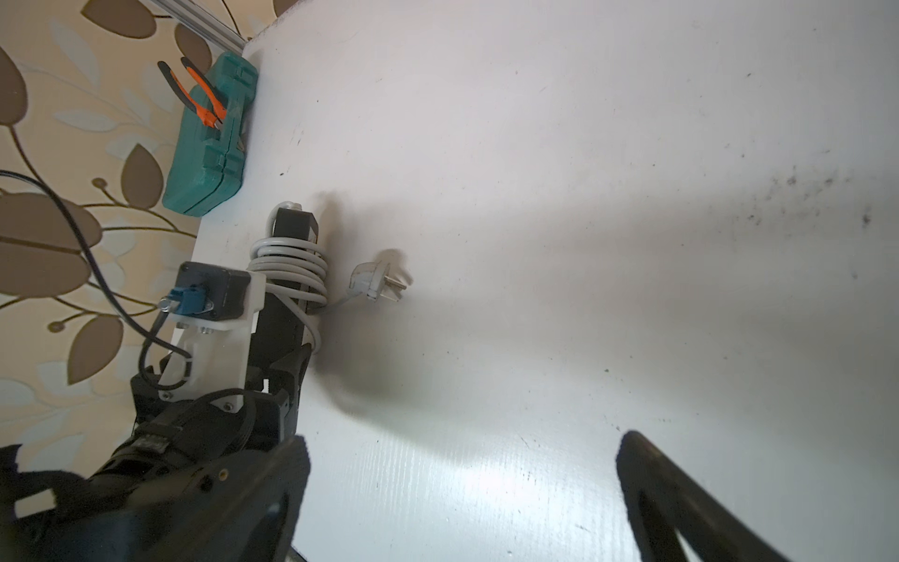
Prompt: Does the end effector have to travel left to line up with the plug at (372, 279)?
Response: yes

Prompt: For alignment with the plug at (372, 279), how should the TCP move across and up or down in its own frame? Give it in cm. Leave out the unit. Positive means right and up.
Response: (-7.4, -3.7)

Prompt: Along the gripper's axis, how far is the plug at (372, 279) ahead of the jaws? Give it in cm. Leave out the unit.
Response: 18.2

